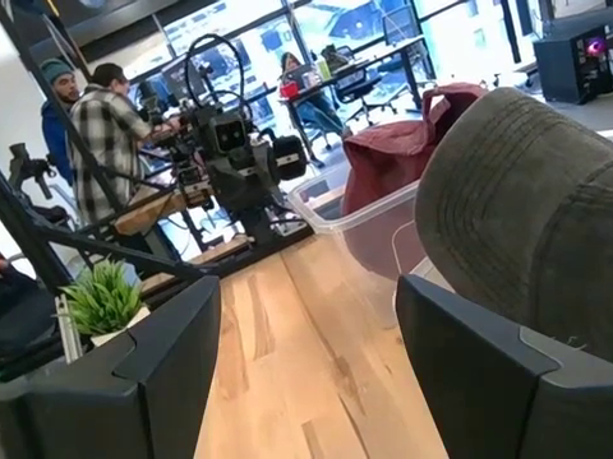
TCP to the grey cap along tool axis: 11.0 cm
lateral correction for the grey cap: 13.4 cm right
